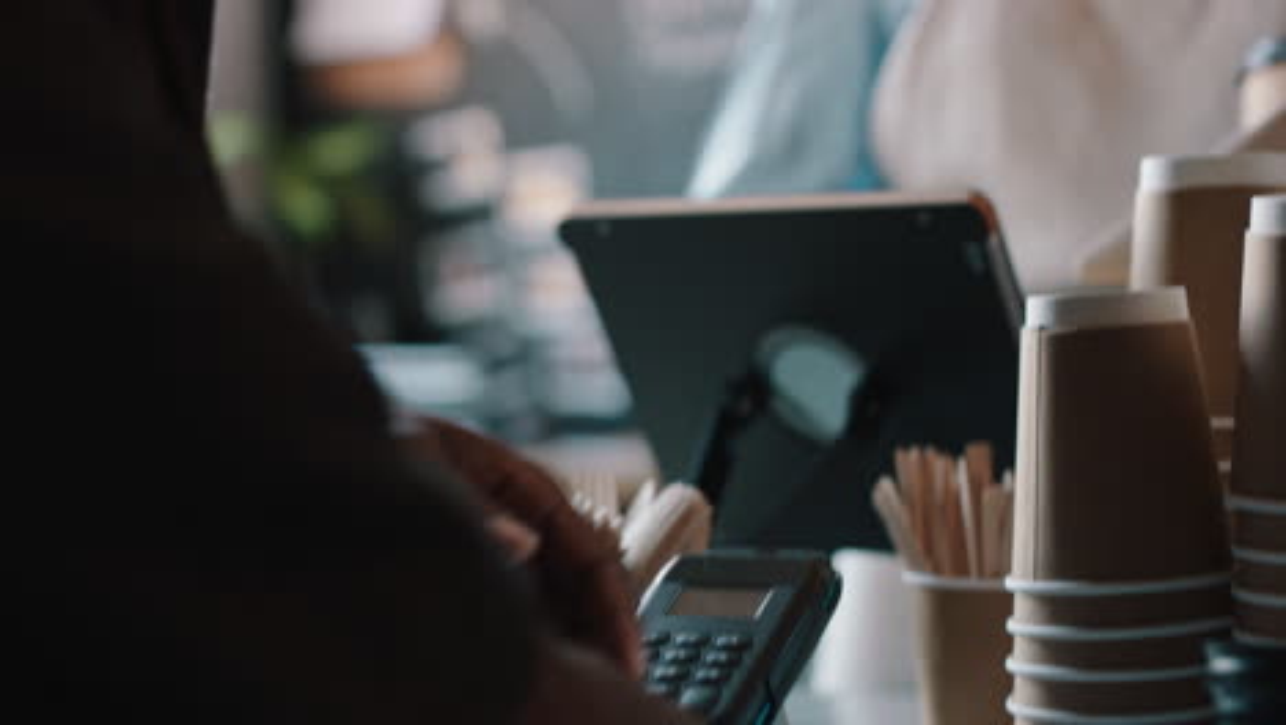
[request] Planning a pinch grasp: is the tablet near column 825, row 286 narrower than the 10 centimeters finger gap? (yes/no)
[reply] No
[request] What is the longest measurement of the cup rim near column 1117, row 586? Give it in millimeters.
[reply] The maximum extent of the cup rim near column 1117, row 586 is roughly 87 millimeters.
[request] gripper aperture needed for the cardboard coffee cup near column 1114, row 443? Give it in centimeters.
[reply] The estimated width of the cardboard coffee cup near column 1114, row 443 is 7.5 centimeters.
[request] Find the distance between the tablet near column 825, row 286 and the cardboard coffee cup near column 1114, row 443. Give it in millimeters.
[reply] The 3D distance between the tablet near column 825, row 286 and the cardboard coffee cup near column 1114, row 443 comes to 610 millimeters.
